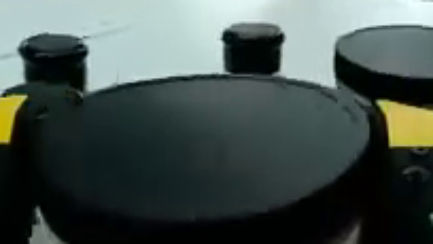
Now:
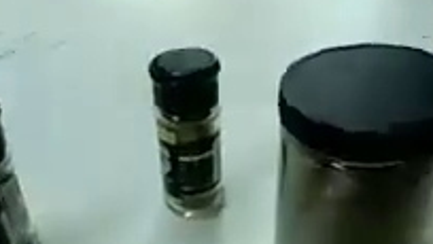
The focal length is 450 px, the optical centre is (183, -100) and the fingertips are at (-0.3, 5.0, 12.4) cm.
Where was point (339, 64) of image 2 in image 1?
[385, 35]
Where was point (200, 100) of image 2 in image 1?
[264, 63]
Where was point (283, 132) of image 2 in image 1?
[334, 83]
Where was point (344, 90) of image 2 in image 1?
[396, 53]
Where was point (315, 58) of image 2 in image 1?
[370, 31]
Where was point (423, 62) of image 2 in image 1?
out of view
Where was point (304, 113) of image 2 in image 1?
[358, 64]
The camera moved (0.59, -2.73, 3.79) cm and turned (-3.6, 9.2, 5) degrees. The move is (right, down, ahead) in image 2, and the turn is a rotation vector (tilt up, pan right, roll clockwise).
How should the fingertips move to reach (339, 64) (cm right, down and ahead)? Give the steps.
In image 1: (385, 35)
Lens distortion: large, but it mostly cancels out here
With the camera's turn undone = (385, 35) rotated by (3.6, -9.2, -5) degrees = (310, -16)
Parallax in y = -16 - 64 = -80 px
Pixels from centre = -16 - (-100) = 84 px
Depth = (focal length × move down - pixels from centre × move ahead) / parallax = (450 × (-2.73) - 84 × 3.79) / (-80) = (-1228.5 - 318.36) / (-80) = -1546.86 / (-80) = 19.3 cm
Right of the camera ≈ 7.4 cm
Down from the camera ≈ 7.7 cm
From the fingertips = (right, down, depth) - fingertips = (7.4, 7.7, 19.3) - (-0.3, 5.0, 12.4) = (7.7, 2.7, 6.9) cm
Between the fingers? no
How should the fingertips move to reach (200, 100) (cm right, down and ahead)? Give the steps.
In image 1: (264, 63)
Lens distortion: large, but it mostly cancels out here
With the camera's turn undone = (264, 63) rotated by (3.6, -9.2, -5) degrees = (202, 25)
Parallax in y = 25 - 100 = -75 px
Pixels from centre = 25 - (-100) = 125 px
Depth = (focal length × move down - pixels from centre × move ahead) / parallax = (450 × (-2.73) - 125 × 3.79) / (-75) = (-1228.5 - 473.75) / (-75) = -1702.25 / (-75) = 22.7 cm
Right of the camera ≈ 0.9 cm
Down from the camera ≈ 10.9 cm
From the fingertips = (right, down, depth) - fingertips = (0.9, 10.9, 22.7) - (-0.3, 5.0, 12.4) = (1.2, 5.9, 10.3) cm
Between the fingers? no
